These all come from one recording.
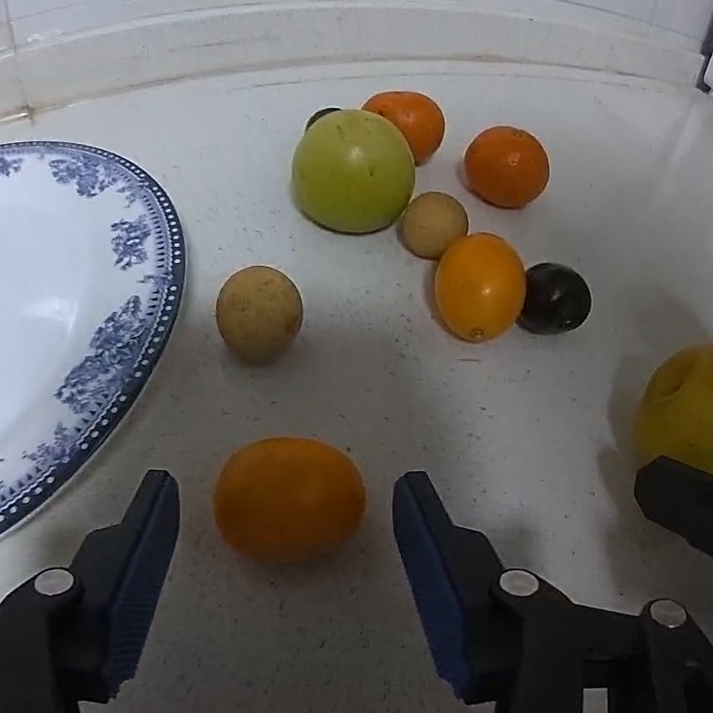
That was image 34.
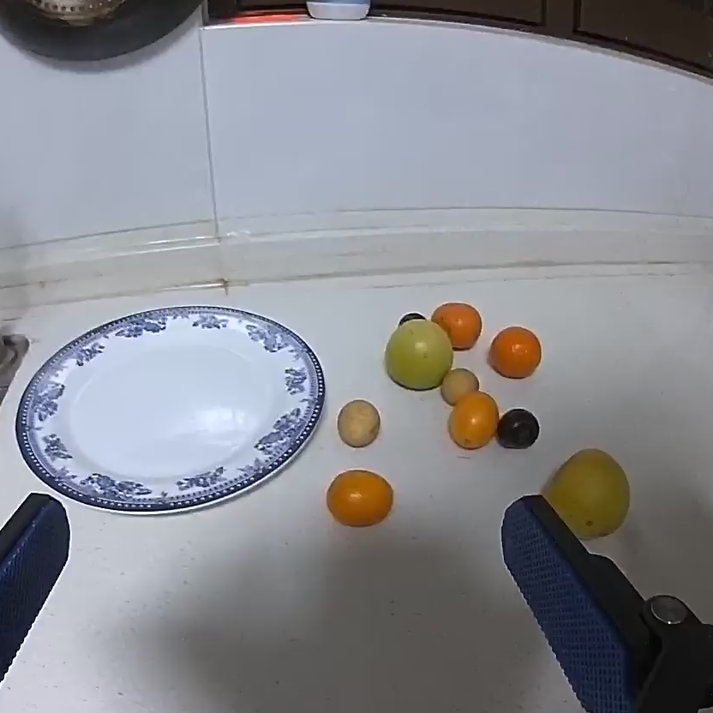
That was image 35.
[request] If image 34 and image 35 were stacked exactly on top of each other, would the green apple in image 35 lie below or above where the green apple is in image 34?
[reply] below
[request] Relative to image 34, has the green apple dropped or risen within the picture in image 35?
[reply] dropped
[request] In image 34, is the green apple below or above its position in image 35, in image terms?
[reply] above
